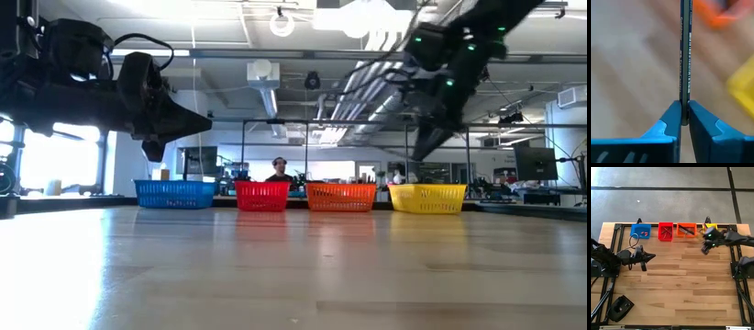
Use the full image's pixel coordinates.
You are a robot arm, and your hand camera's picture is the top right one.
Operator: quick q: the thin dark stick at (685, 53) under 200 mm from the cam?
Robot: Yep.
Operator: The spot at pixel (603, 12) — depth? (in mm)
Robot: It's roughly 223 mm from the lens.
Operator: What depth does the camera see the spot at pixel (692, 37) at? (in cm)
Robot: The spot at pixel (692, 37) sits about 21.4 cm away.
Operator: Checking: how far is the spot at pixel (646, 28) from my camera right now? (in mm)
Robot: It's 218 mm away.
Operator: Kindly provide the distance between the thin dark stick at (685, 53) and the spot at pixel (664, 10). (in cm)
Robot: They're about 16.0 cm apart.
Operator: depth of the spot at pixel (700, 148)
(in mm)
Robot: It's roughly 72 mm from the lens.
